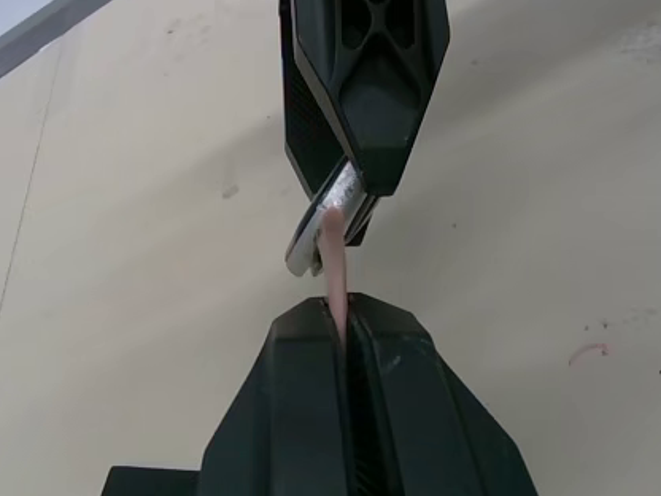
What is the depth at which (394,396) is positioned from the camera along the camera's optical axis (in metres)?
0.069

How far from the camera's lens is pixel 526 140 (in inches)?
9.18

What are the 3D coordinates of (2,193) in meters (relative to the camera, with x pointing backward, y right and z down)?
(-0.451, -0.245, -0.041)

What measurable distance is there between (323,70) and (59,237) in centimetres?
30.4

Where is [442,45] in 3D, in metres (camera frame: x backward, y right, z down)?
(-0.108, 0.019, -0.034)

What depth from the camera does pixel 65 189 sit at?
397 millimetres

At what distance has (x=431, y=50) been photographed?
106 mm

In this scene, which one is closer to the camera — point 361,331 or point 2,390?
point 361,331

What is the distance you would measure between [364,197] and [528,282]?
10.5cm

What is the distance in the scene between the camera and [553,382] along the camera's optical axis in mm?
176

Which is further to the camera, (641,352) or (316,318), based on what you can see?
(641,352)

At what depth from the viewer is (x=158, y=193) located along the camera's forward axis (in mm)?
332

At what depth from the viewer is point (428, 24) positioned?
10.6 cm

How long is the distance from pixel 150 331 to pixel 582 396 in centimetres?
17.1

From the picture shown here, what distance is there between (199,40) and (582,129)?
299 millimetres

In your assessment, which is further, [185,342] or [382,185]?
[185,342]

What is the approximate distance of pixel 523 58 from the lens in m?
0.264

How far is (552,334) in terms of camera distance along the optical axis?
0.185 metres

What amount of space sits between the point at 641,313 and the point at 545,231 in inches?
1.59

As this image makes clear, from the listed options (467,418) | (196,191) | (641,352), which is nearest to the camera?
(467,418)

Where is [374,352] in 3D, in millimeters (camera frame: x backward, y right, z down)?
(-76, 5, 12)

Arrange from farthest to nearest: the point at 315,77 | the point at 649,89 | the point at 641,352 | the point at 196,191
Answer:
1. the point at 196,191
2. the point at 649,89
3. the point at 641,352
4. the point at 315,77

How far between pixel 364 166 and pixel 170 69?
1.200ft
